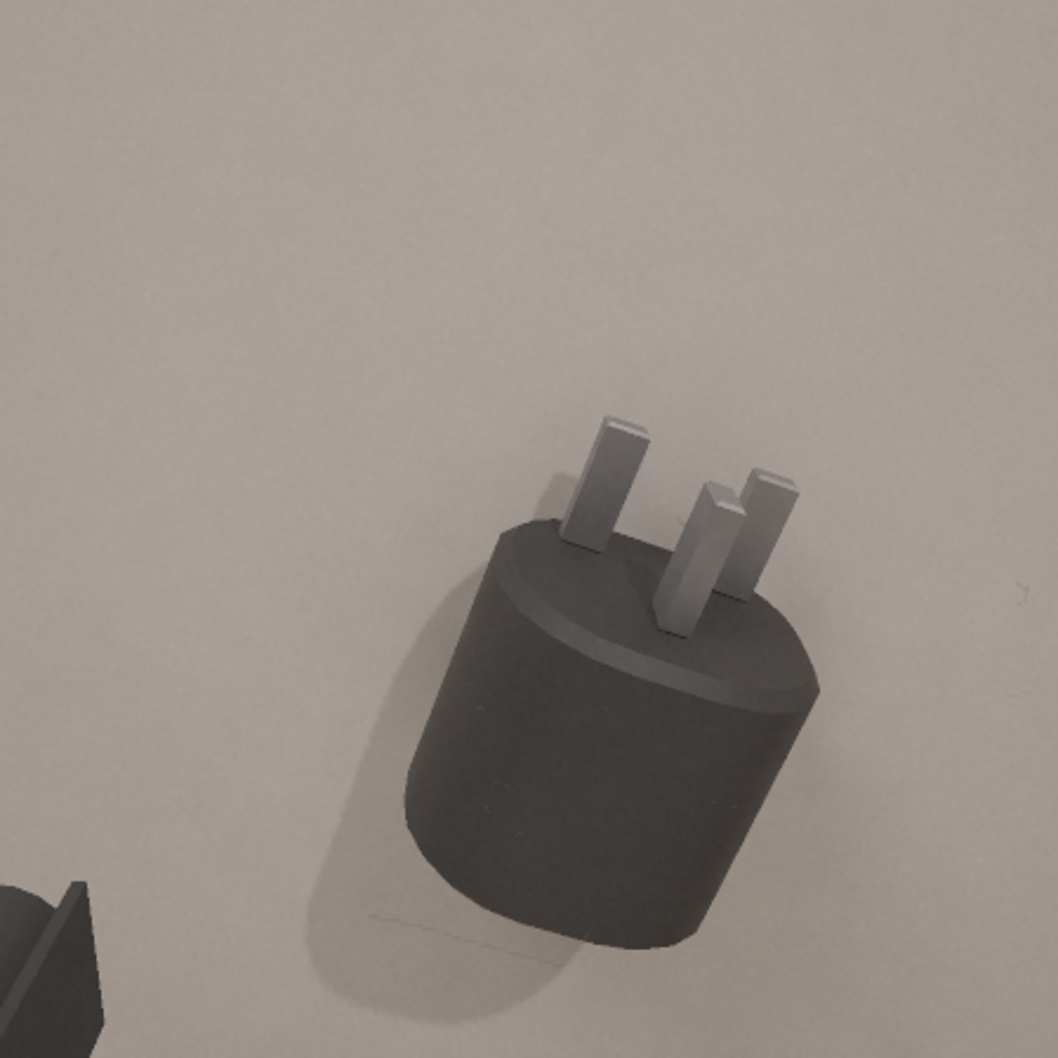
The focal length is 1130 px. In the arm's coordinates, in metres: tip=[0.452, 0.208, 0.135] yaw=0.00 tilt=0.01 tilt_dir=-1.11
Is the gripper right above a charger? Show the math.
Charger: at (613, 712)
Spot straight below the gripper: (588, 714)
Offset right in the image ≈ 0.003 m
Offset up in the image ≈ 0.001 m
Image right, in the arm's axes = (cos(yaw), sin(yaw)) = (cos(0.00), sin(0.00)) = (1.000, 0.000)
Image up, in the arm's axes = (-sin(yaw), cos(yaw)) = (0.000, 1.000)
Move = offset right · image right + offset up · image up = 0.003 · (1.000, 0.000) + 0.001 · (0.000, 1.000) = (0.003, 0.001) m
Goal = tip + move = (0.452, 0.208) + (0.003, 0.001) = (0.455, 0.209) m
Length of the move = √(0.003² + 0.001²) = 0.003 m
Lined up (within 0.02 m)? 0.003 < 0.02, so yes
